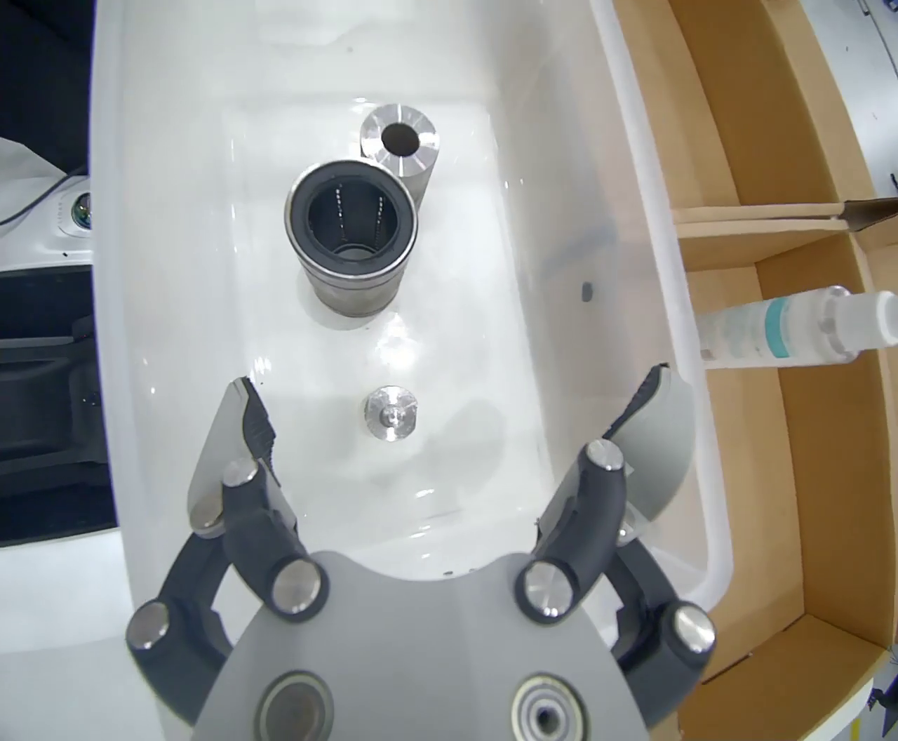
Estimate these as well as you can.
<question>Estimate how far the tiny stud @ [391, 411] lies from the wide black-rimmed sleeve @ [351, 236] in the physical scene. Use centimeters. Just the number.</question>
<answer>9.9</answer>
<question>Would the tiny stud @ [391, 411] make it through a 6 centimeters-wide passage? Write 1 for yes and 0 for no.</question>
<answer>1</answer>
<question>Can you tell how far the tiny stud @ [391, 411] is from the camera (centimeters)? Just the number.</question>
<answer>19.3</answer>
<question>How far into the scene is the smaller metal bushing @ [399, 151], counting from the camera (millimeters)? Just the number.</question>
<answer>159</answer>
